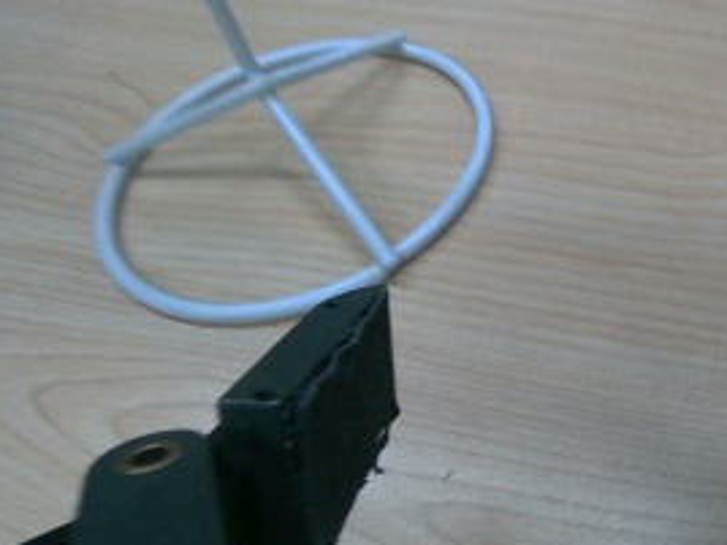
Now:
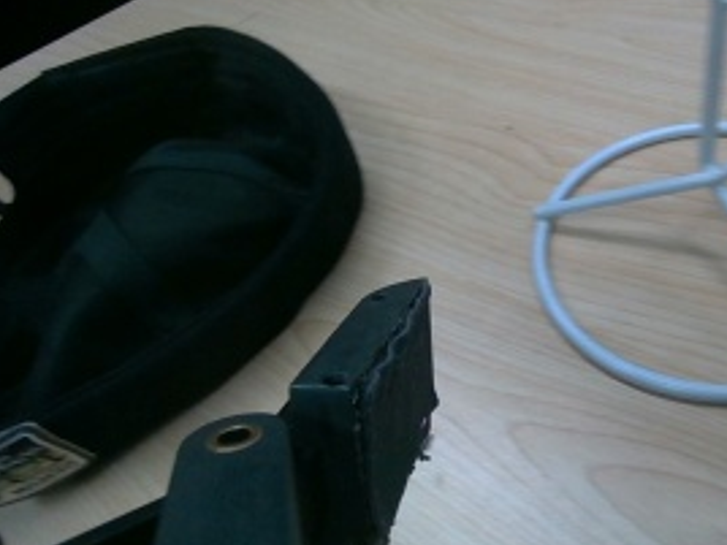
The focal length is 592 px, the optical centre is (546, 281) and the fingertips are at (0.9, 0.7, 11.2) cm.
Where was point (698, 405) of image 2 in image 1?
[246, 327]
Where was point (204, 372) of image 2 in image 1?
out of view
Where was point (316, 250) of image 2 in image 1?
out of view
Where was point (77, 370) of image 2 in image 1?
out of view
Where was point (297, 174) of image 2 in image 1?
out of view
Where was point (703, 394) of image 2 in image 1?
[253, 314]
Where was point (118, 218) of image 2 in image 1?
out of view
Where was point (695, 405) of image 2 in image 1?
[243, 327]
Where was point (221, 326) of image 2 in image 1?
out of view
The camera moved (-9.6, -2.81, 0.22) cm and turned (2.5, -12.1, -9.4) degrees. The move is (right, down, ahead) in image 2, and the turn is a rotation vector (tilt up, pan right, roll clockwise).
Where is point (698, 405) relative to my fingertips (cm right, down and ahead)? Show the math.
In image 1: (246, 327)
Lens distortion: small
With the camera's turn undone = (246, 327) rotated by (-2.5, 12.1, 9.4) degrees = (384, 312)
Parallax in x = 384 - 698 = -314 px
Pixels from centre = 384 - 546 = -162 px
Depth = (focal length · move right - pixels from centre · move ahead) / parallax = (592 · (-9.6) - (-162) · 0.22) / (-314) = (-5683.2 - (-35.64)) / (-314) = -5647.56 / (-314) = 18.0 cm
Right of the camera = (x - centre x) · depth / focal length = (698 - 546) · 18.0 / 592 = 4.6 cm
Down from the camera = (y - centre y) · depth / focal length = (405 - 281) · 18.0 / 592 = 3.8 cm
Offset = (right, down, depth) - fingertips = (4.6, 3.8, 18.0) - (0.9, 0.7, 11.2) = (3.7, 3.1, 6.8) cm
Would the fingertips close on that exact spot? no
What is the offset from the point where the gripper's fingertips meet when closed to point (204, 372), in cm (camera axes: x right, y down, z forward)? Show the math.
In image 1: out of view, so can't triangulate
Depth ≈ 20.3 cm
Right of the camera = (x - centre x) · depth / focal length = (204 - 546) · 20.3 / 592 = -11.7 cm
Down from the camera = (y - centre y) · depth / focal length = (372 - 281) · 20.3 / 592 = 3.1 cm
Offset = (right, down, depth) - fingertips = (-11.7, 3.1, 20.3) - (0.9, 0.7, 11.2) = (-12.6, 2.4, 9.1) cm
Would the fingertips close on that exact spot? no
